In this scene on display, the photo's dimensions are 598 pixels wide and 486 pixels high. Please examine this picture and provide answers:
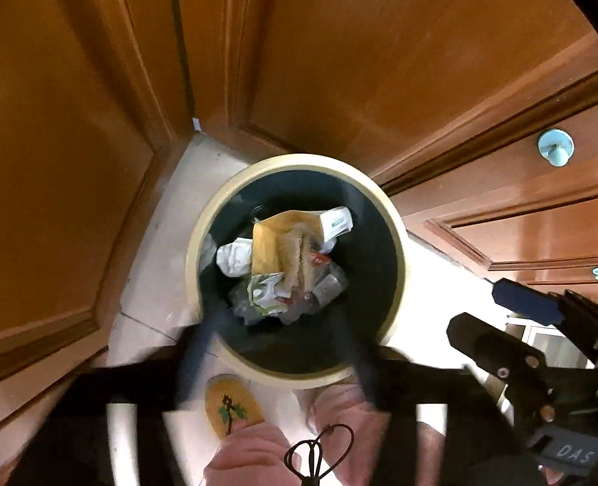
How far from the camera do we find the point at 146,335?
0.396 m

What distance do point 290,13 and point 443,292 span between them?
603 millimetres

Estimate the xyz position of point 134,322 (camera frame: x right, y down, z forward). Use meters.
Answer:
(-0.296, 0.148, 0.392)

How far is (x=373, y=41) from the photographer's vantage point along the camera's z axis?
142 mm

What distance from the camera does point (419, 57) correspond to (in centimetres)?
13.6

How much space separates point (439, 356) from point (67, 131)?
0.743 meters

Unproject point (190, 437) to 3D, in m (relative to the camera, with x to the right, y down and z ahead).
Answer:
(-0.212, 0.403, 0.390)

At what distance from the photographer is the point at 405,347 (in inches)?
19.80

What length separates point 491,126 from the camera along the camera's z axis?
6.21 inches

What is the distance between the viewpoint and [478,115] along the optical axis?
0.157m

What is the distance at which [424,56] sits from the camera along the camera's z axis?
134 mm

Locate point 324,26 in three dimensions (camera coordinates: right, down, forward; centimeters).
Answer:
(2.3, -15.9, 14.3)

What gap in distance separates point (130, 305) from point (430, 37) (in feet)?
1.777

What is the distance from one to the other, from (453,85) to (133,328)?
0.559m

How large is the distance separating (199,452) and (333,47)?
0.676 metres

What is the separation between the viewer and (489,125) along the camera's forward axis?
158 millimetres

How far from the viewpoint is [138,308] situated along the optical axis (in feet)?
1.298
